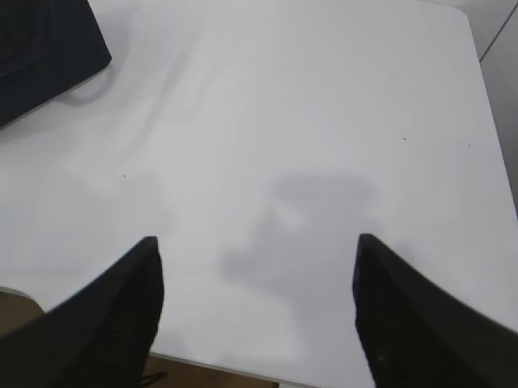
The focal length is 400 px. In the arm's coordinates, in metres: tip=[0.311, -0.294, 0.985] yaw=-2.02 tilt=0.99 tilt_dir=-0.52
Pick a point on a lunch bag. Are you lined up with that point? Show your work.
Lunch bag: pixel (40, 48)
Spot straight below the gripper: (220, 367)
Offset right in the image: about -0.183 m
Offset up in the image: about 0.266 m
Image right, in the arm's axes = (cos(yaw), sin(yaw)) = (cos(-2.02), sin(-2.02)) = (-0.434, -0.901)
Image up, in the arm's axes = (-sin(yaw), cos(yaw)) = (0.901, -0.434)
Move = offset right * image right + offset up * image up = -0.183 * (-0.434, -0.901) + 0.266 * (0.901, -0.434) = (0.319, 0.049) m
New position = tip + move = (0.311, -0.294) + (0.319, 0.049) = (0.630, -0.245) m
Distance to move = sqrt(0.319^2 + 0.049^2) = 0.323 m
Lined up (within 0.02 m)? 0.323 >= 0.02, so no
